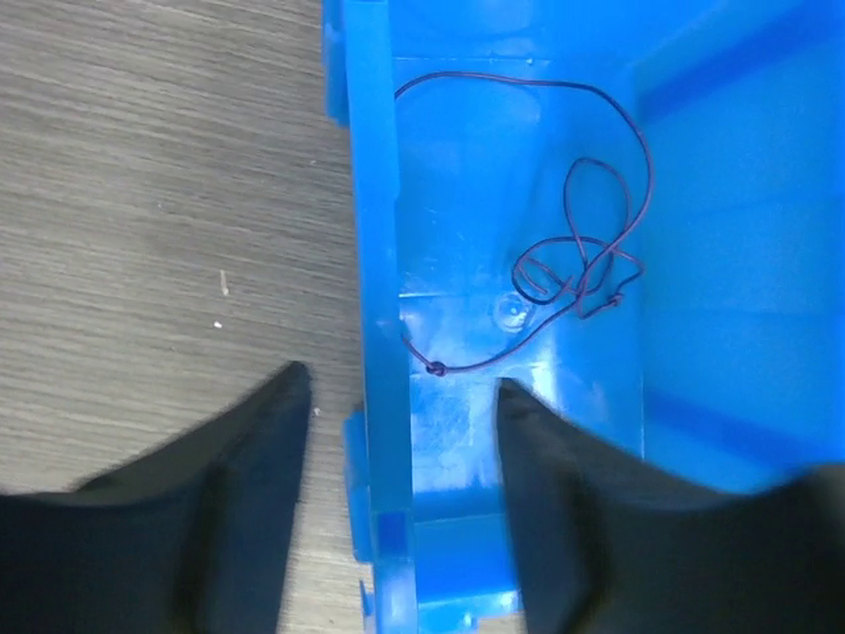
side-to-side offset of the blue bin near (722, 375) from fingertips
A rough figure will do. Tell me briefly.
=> Just about 12 centimetres right.
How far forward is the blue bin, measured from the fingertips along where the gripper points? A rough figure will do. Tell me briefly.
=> Roughly 4 centimetres.
